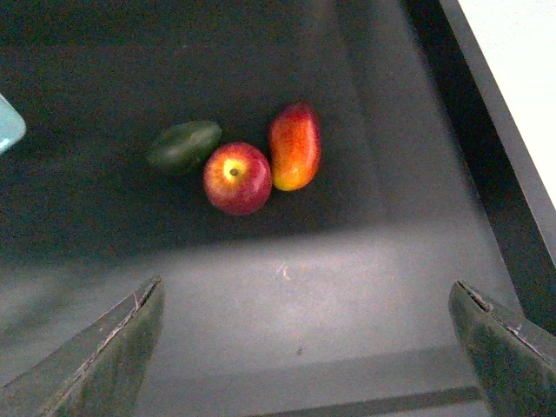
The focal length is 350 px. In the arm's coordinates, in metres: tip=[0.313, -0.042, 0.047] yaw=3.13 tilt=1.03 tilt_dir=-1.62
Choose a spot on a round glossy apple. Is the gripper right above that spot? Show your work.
Round glossy apple: pixel (238, 178)
Going straight down, the gripper lands at: (267, 369)
Gap right in the picture ≈ -0.037 m
Gap up in the picture ≈ 0.178 m
Picture right, in the arm's axes = (cos(yaw), sin(yaw)) = (cos(3.13), sin(3.13)) = (-1.000, 0.012)
Picture up, in the arm's axes = (-sin(yaw), cos(yaw)) = (-0.012, -1.000)
Move = gap right × picture right + gap up × picture up = -0.037 × (-1.000, 0.012) + 0.178 × (-0.012, -1.000) = (0.035, -0.178) m
Target = tip + move = (0.313, -0.042) + (0.035, -0.178) = (0.348, -0.220) m
Distance to move = √(0.035² + (-0.178)²) = 0.181 m
Lined up (within 0.02 m)? 0.181 ≥ 0.02, so no
